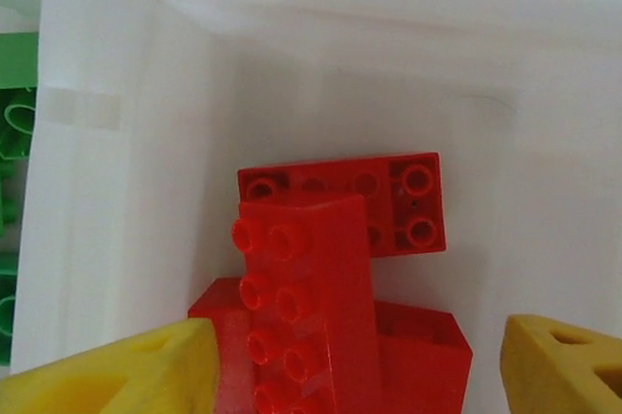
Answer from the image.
[request] Along the viewing direction, how far away is the long red brick at (307, 322)? Give it in cm. Format: JSON
[reply] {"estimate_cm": 13.0}
[request] After a 23 cm push forward along its pointing axis, is the end effector still shy of the red container at (557, 145)? Format: JSON
[reply] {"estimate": false}
[request] For this frame, decide whether the end effector is aligned with the long red brick at (307, 322) to within 1.4 cm. Format: JSON
[reply] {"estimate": false}
